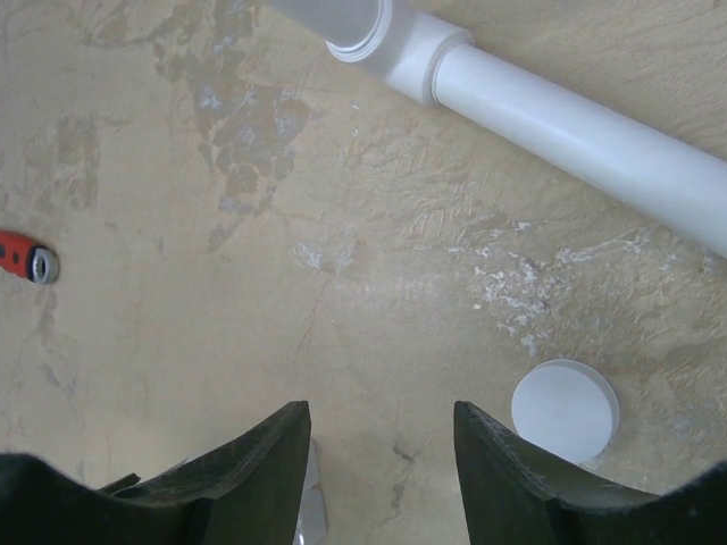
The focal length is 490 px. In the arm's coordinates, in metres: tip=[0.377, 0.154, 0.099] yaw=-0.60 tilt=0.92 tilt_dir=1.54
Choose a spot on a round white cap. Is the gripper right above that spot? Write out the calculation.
Round white cap: at (566, 400)
Where the gripper would land: (491, 358)
Gap right in the picture ~ 0.035 m
Gap up in the picture ~ -0.012 m
Picture right, in the arm's axes = (cos(yaw), sin(yaw)) = (cos(-0.60), sin(-0.60)) = (0.825, -0.565)
Picture up, in the arm's axes = (-sin(yaw), cos(yaw)) = (0.565, 0.825)
Move = gap right * picture right + gap up * picture up = 0.035 * (0.825, -0.565) + (-0.012) * (0.565, 0.825) = (0.022, -0.030) m
Goal = tip + move = (0.377, 0.154) + (0.022, -0.030) = (0.399, 0.124) m
Length of the move = sqrt(0.022**2 + (-0.030)**2) = 0.037 m
Lined up (within 0.02 m)? 0.037 >= 0.02, so no
